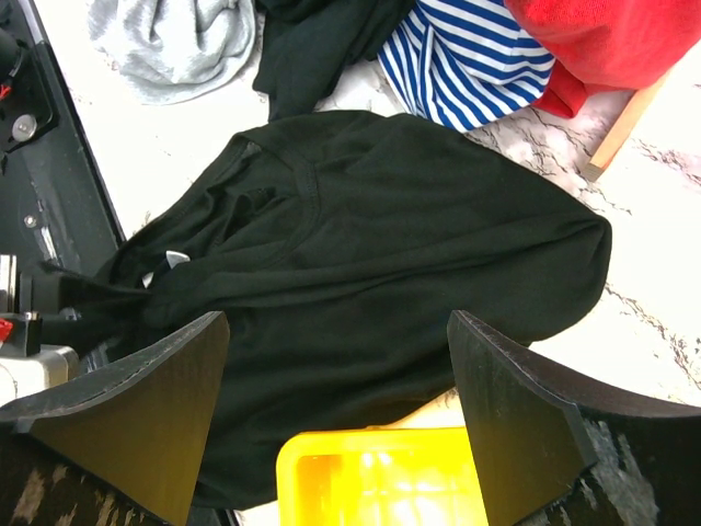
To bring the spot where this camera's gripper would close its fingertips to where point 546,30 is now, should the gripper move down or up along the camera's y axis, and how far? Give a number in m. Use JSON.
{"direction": "up", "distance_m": 0.114}

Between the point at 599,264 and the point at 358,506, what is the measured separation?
0.229 m

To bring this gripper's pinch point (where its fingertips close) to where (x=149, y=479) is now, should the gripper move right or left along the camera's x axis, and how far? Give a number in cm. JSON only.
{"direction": "left", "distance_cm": 3.8}

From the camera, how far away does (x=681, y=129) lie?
29.2cm

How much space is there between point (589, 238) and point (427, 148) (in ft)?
0.397

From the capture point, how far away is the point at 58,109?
43.4 cm

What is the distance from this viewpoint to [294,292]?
0.277 meters

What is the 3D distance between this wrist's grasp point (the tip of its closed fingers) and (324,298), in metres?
0.125

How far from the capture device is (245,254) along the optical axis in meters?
0.314

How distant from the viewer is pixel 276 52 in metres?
0.351

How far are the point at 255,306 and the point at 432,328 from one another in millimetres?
121

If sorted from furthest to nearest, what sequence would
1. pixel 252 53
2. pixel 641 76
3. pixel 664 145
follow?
pixel 252 53 → pixel 664 145 → pixel 641 76

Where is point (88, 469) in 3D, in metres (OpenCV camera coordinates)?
(-0.044, 0.034, 0.071)

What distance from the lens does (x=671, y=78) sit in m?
0.299

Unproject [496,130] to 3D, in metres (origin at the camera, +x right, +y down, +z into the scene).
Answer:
(0.108, -0.101, 0.323)

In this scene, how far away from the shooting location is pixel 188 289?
317mm

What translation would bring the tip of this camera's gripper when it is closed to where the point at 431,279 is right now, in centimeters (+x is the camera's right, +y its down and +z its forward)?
(5.6, -1.0, 12.8)

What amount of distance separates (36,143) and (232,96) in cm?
22.3

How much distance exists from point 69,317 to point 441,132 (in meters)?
0.276

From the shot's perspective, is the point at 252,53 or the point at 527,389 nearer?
the point at 527,389

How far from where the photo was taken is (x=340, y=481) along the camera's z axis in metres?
0.300

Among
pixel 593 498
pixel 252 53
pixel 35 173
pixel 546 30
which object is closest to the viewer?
pixel 593 498

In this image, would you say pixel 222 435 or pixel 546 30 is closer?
pixel 546 30

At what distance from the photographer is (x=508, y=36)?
26.1 cm

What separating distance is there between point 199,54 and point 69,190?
0.612 feet

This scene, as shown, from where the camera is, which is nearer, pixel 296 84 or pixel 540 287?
pixel 540 287

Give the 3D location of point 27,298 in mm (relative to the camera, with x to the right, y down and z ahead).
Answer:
(-175, 18, 228)
